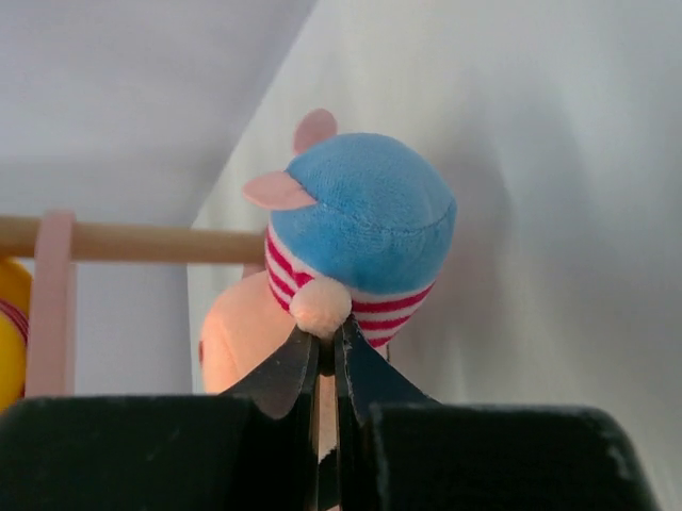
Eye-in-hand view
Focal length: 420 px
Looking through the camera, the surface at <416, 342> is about 0.24m away.
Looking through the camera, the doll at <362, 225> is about 0.13m away.
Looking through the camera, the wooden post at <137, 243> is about 0.32m away.
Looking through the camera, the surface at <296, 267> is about 0.14m away.
